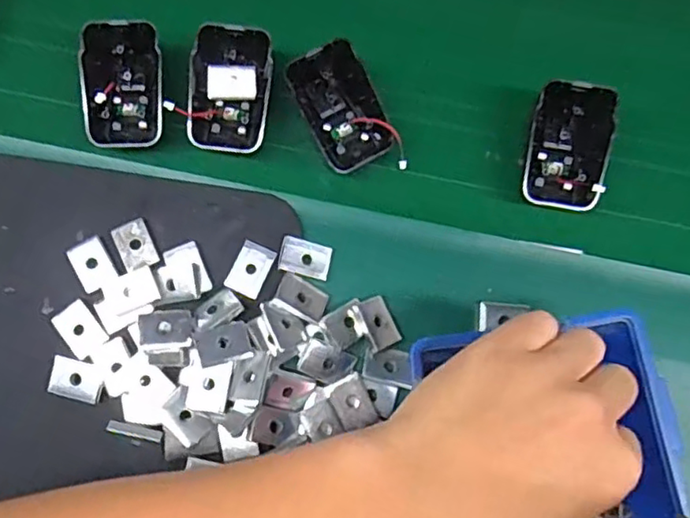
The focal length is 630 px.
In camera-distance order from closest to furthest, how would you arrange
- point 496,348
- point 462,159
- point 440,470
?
point 440,470
point 496,348
point 462,159

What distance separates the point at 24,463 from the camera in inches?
12.43

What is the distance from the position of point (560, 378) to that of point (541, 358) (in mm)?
11

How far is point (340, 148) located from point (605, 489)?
0.226 m

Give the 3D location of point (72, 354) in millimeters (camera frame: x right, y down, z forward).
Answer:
(-146, 51, 328)

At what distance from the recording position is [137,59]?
373 mm

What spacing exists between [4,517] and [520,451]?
0.190 meters

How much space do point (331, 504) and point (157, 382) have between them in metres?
0.145

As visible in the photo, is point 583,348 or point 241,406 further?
point 241,406

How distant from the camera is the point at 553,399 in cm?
24.2

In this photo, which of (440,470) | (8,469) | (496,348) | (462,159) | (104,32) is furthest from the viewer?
(462,159)

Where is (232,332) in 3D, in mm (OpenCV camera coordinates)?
(-60, 38, 329)

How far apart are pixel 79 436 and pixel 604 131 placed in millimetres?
331

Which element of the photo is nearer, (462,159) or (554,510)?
(554,510)

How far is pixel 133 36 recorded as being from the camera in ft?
1.218

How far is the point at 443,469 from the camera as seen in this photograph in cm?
22.9

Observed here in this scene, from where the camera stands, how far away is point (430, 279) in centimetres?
36.7

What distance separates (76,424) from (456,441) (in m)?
0.203

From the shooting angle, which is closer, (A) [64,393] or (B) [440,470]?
(B) [440,470]

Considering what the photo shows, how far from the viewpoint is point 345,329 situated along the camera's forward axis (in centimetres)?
34.5

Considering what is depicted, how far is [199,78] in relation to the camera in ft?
1.182

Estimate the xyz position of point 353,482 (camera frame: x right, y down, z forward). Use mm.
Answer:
(3, 79, 222)

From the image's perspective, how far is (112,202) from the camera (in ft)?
1.152
